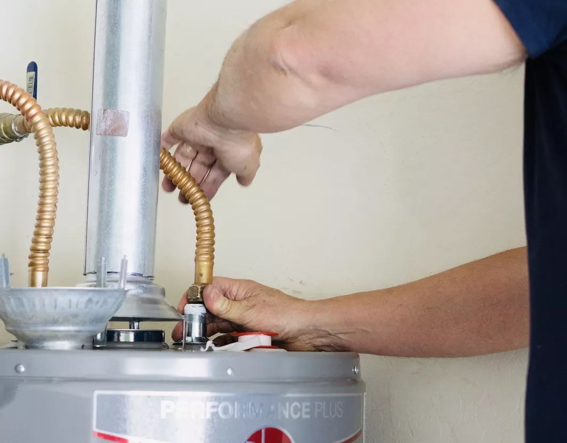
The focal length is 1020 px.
I'm about to grab the copper flexible hose at x=179, y=183. How wide is it? Reply in plain English. From the image, the width of the copper flexible hose at x=179, y=183 is estimated at 19 mm.
Longest side of the red plastic cap at x=253, y=334 — how long? Reply in plain English. The actual length of the red plastic cap at x=253, y=334 is close to 52 mm.
